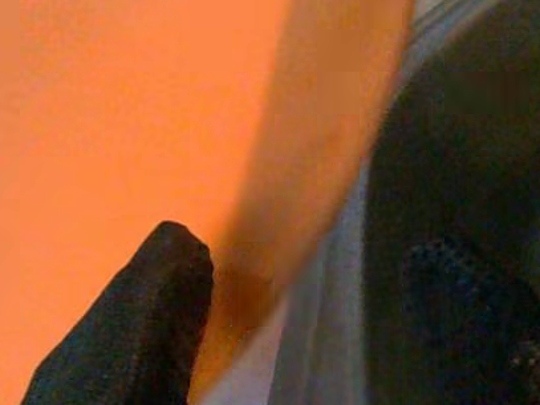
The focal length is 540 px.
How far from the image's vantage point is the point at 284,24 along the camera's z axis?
13.4 cm

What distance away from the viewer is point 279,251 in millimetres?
104

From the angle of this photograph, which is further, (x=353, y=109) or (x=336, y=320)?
(x=336, y=320)

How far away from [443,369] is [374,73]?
53mm

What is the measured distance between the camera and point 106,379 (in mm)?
62

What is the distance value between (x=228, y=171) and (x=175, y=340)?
5.9cm

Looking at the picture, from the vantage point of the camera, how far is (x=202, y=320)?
90 mm

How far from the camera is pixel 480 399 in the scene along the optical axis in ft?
0.243

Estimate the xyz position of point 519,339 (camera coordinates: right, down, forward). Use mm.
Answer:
(32, 17, 67)

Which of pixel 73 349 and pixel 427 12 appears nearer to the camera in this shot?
pixel 73 349

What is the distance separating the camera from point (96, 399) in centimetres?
6.0

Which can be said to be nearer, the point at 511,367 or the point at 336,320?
the point at 511,367

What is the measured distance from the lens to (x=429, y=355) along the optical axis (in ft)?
0.289

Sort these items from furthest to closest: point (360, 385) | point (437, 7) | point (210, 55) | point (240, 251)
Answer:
1. point (437, 7)
2. point (360, 385)
3. point (210, 55)
4. point (240, 251)

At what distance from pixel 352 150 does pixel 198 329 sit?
1.65 inches

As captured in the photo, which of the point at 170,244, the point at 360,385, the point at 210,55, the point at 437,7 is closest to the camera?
the point at 170,244

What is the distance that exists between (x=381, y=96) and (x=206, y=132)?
0.180 feet

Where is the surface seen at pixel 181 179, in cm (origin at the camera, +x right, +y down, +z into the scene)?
(-2.3, -0.6, 13.6)

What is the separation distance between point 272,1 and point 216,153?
0.142 feet

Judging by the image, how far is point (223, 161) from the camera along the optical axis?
0.129 metres

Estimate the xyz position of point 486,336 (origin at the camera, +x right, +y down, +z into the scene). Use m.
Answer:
(0.030, 0.019, 0.073)

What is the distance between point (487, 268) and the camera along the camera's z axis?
0.082 meters
